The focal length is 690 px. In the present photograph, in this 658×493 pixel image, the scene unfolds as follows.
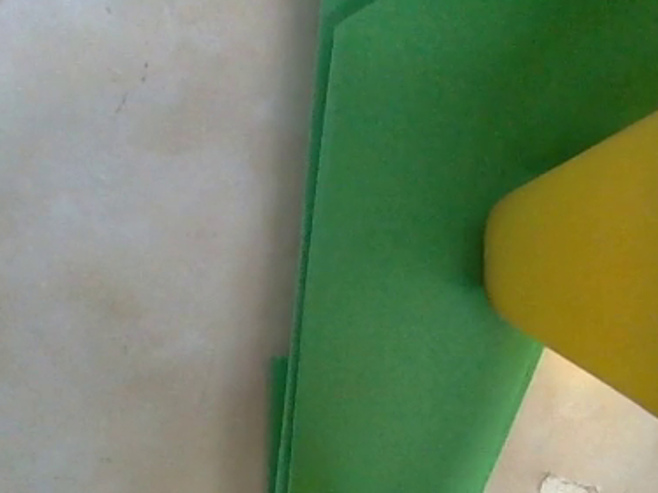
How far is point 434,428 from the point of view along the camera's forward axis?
0.309 feet

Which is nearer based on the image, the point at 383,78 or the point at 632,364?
the point at 632,364

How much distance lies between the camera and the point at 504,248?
91 millimetres

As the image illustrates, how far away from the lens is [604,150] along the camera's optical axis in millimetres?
74

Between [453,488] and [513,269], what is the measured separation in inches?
1.31

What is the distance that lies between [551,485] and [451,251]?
43mm

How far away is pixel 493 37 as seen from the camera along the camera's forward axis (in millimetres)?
97

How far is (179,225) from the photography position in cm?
8.4

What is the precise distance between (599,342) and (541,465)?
41mm

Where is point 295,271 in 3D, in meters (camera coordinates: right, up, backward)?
(-0.004, -0.003, -0.090)

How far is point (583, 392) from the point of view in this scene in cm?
10.9

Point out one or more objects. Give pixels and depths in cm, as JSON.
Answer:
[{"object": "green paper", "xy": [397, 244], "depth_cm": 9.2}]

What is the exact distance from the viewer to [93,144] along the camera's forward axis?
81 millimetres

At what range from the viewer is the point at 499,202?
9.3 cm

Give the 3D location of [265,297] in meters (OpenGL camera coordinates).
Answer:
(-0.008, -0.007, -0.088)

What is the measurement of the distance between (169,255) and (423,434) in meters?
0.042
